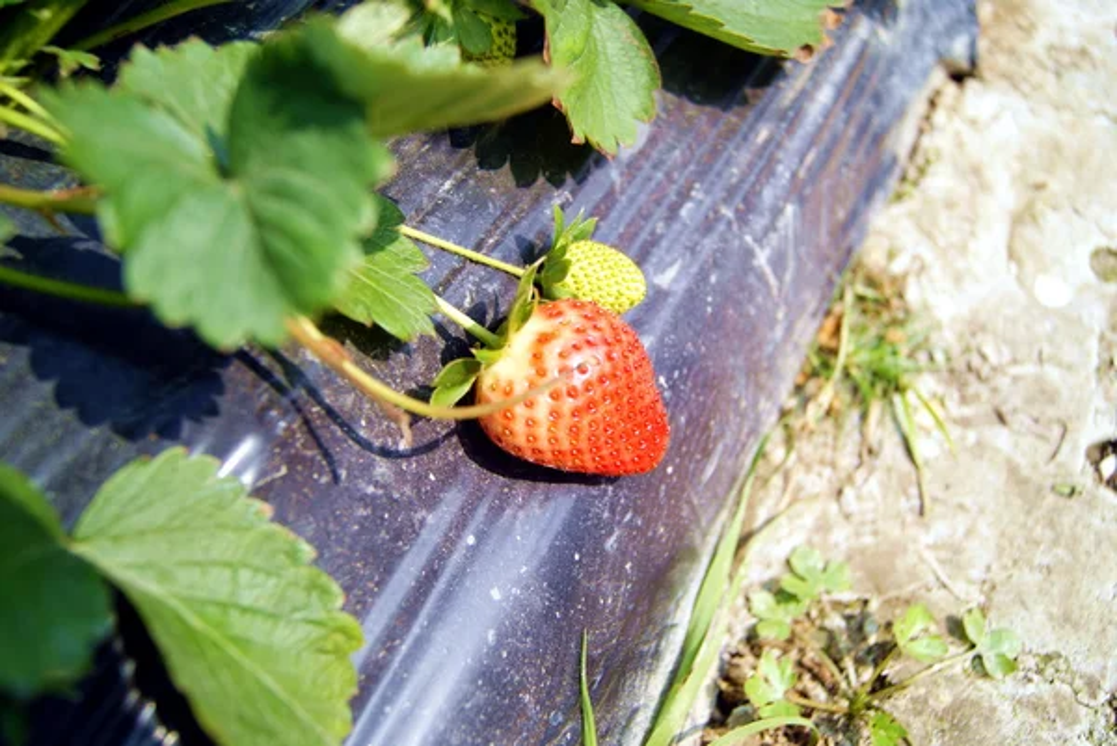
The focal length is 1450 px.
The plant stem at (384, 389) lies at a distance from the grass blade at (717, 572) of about 12.9 cm.
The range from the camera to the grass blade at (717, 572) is 34.9 cm.
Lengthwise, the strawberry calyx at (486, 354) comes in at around 3.3 cm.
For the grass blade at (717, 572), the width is 0.5 cm.
